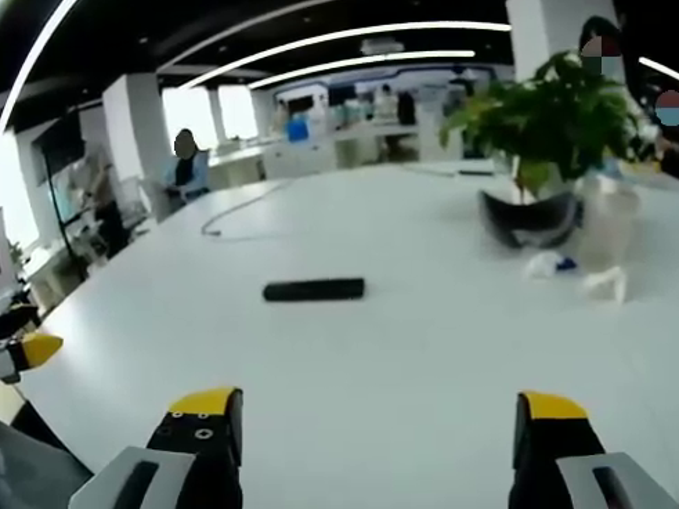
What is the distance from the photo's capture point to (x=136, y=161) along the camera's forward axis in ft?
9.808

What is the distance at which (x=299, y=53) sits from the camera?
447.1 cm

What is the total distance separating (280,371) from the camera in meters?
0.294

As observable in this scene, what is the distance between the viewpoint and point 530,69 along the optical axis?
6.857ft

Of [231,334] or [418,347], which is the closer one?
[418,347]

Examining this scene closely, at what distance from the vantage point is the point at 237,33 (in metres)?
2.999

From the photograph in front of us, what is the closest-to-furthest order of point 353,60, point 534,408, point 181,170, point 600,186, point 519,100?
point 534,408, point 600,186, point 519,100, point 181,170, point 353,60

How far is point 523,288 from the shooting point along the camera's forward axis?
1.069ft

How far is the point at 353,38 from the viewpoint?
4285 mm

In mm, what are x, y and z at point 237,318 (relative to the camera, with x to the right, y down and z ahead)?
(-147, 90, 393)

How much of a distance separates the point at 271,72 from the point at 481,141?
5712mm

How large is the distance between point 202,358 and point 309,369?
14.8 cm

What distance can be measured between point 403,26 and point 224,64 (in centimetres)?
296.9

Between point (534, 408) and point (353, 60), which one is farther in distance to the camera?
point (353, 60)

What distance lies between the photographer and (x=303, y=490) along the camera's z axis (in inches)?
6.79

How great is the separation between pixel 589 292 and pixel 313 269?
0.419 m

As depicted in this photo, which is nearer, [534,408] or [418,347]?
[534,408]

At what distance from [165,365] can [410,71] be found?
5.566 m

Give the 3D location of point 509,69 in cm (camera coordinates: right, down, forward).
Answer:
(293.9, -337.7, 383.3)

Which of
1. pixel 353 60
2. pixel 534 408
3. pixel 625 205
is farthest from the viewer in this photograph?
pixel 353 60

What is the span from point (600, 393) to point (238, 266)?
57.8 centimetres

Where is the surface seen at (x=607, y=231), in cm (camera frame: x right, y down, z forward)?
(35.0, -3.1, 26.4)

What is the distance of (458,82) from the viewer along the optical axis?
2.925m
